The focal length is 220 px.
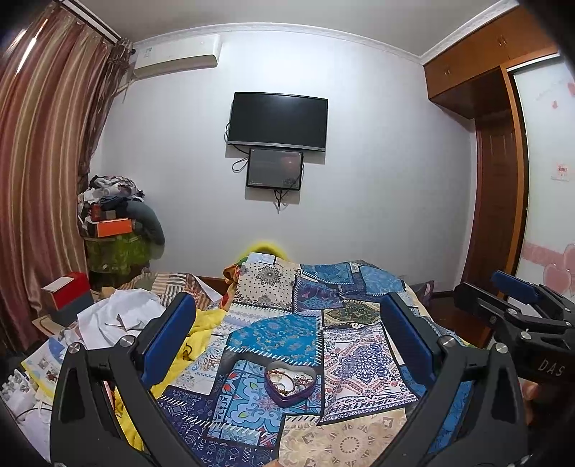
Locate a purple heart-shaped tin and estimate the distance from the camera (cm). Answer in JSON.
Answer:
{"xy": [289, 384], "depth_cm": 33.8}

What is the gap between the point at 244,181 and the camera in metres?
1.629

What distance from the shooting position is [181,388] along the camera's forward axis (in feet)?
1.122

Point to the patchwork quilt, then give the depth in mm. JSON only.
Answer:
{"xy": [363, 359], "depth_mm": 387}

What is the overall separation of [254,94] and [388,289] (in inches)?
62.61

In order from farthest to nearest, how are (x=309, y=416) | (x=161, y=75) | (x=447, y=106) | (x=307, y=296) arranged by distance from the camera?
(x=447, y=106) > (x=161, y=75) > (x=307, y=296) > (x=309, y=416)

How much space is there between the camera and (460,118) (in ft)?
5.279

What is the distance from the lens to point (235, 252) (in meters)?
1.723

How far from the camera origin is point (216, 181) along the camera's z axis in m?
1.616

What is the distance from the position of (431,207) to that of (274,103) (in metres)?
1.638

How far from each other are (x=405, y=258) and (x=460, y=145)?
1.358 m

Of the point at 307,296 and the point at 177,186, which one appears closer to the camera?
the point at 307,296

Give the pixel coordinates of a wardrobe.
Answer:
(503, 180)

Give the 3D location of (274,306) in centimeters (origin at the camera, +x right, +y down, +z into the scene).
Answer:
(-4.9, 26.9, 76.1)

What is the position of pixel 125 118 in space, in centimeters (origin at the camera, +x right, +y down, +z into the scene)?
(-153.3, -106.5, 144.6)

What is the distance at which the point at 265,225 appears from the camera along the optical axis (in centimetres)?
169.8

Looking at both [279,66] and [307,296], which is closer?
[307,296]

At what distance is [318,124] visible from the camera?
1514mm

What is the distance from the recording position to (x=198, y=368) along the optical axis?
0.388 metres

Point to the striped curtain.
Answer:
(40, 162)

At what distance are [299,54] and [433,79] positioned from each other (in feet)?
4.296

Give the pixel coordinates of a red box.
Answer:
(68, 291)
